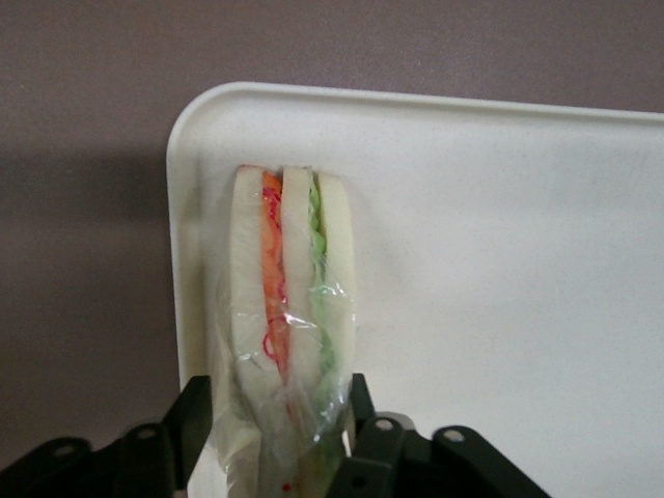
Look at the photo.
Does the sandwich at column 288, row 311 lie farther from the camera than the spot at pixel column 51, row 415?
no

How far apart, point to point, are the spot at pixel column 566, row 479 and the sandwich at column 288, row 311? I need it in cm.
~24.2 cm

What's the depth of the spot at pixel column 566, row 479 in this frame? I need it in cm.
~26.1 cm

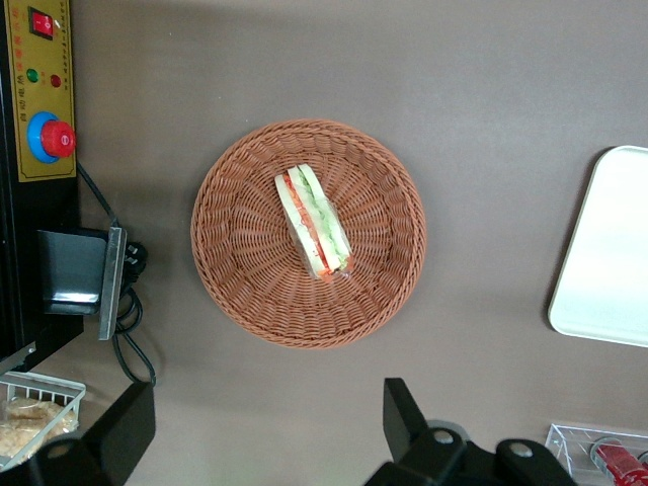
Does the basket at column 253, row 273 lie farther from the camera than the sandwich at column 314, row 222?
yes

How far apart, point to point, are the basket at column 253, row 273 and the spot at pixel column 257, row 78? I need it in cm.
~25.8 cm

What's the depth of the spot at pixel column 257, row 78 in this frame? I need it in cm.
~49.8 cm

